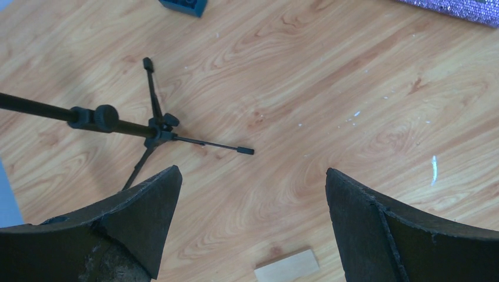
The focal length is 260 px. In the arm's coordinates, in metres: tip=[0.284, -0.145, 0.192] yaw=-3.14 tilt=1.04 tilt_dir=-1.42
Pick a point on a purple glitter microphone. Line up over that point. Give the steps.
Purple glitter microphone: pixel (468, 12)
Where the gripper would land: (287, 175)
Gap right in the image ≈ 0.201 m
Gap up in the image ≈ 0.178 m
Image right, in the arm's axes = (cos(yaw), sin(yaw)) = (cos(-3.14), sin(-3.14)) = (-1.000, -0.002)
Image up, in the arm's axes = (-sin(yaw), cos(yaw)) = (0.002, -1.000)
Move = gap right · image right + gap up · image up = 0.201 · (-1.000, -0.002) + 0.178 · (0.002, -1.000) = (-0.201, -0.178) m
Target = tip + move = (0.284, -0.145) + (-0.201, -0.178) = (0.083, -0.323) m
Distance to move = √((-0.201)² + (-0.178)²) = 0.268 m
Already lined up (within 0.02 m)? 0.268 ≥ 0.02, so no
